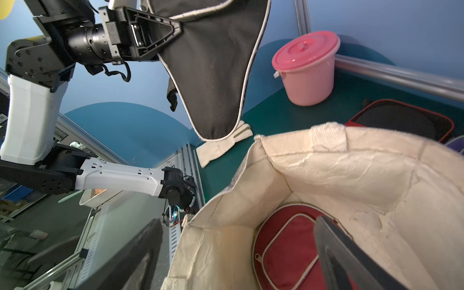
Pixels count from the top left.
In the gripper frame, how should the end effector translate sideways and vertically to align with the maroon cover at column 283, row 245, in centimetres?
Go 11.5 cm to the right and 27.3 cm down.

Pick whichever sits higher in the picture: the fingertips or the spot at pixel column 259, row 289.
The fingertips are higher in the picture.

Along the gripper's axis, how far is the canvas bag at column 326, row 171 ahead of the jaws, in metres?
Approximately 0.126 m.

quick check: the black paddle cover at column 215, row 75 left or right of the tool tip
For the black paddle cover at column 215, row 75, it's left.

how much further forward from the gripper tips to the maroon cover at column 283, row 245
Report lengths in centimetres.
Close to 16.3 cm.

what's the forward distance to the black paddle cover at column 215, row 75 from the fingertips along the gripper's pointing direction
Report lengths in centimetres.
Still 20.1 cm.

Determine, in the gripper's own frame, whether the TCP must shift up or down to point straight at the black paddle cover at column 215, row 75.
Go up.

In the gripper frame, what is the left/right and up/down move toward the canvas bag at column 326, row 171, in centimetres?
In the tool frame, pointing the fingers straight at the canvas bag at column 326, row 171 calls for a shift of 13.3 cm to the right and 5.4 cm down.

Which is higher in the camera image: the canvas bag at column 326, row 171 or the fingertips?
The canvas bag at column 326, row 171 is higher in the camera image.

